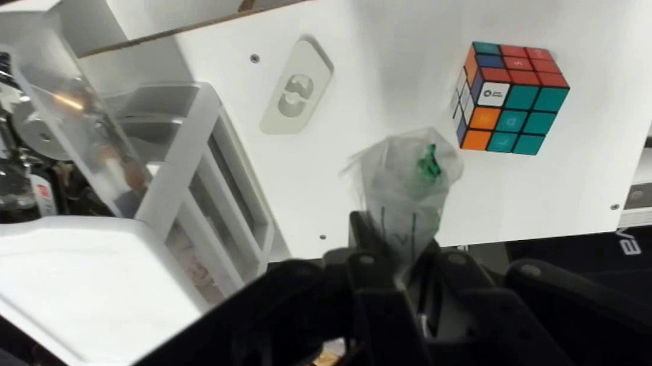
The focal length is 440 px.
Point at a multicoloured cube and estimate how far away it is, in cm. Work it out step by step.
Position in the image: (511, 91)
Opposite edges: (503, 152), (515, 46)
Size in pixels = sqrt((515 - 503)^2 + (152 - 46)^2) = 107 px
Actual size: about 7.7 cm
Distance = focal length * actual size / size in pixels = 440 * 7.7 / 107 = 31.7 cm
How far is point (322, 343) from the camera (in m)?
0.124
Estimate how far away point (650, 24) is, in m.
0.308
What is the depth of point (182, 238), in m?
0.328
